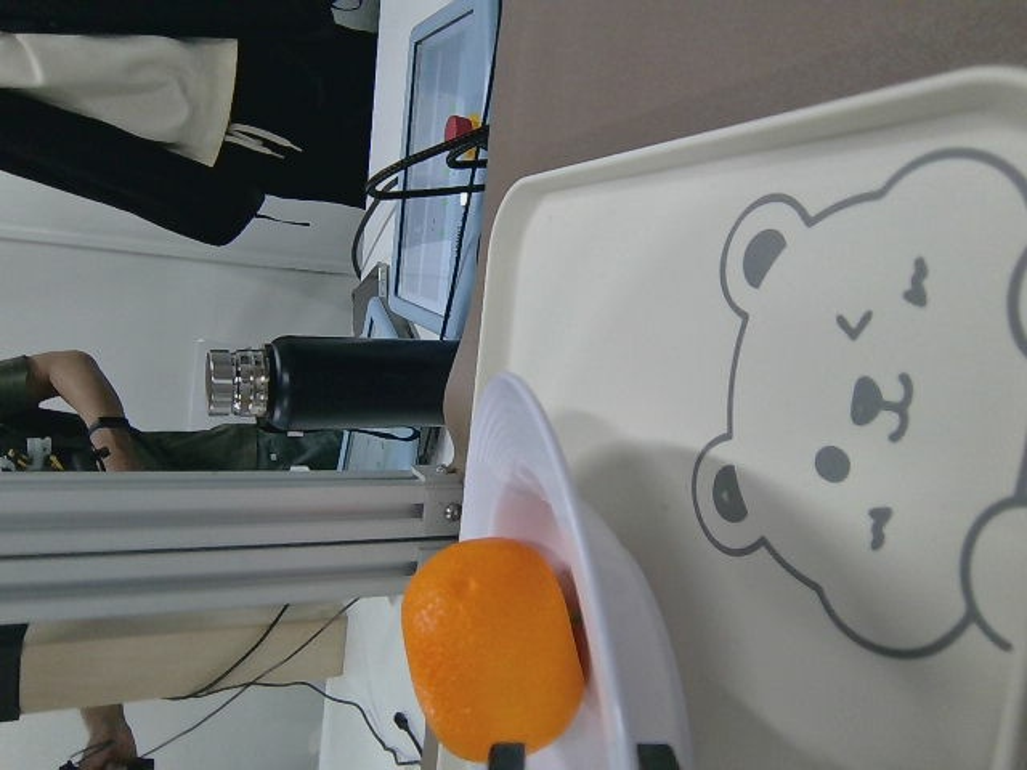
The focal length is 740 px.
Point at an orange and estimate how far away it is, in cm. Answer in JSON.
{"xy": [490, 647], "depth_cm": 20.4}
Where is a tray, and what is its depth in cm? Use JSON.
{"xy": [674, 321], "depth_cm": 24.7}
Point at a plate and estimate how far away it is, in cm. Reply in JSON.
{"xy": [602, 610], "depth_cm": 17.4}
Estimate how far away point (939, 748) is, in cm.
15.7
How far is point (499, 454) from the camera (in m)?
0.300
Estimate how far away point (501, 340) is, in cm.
36.3
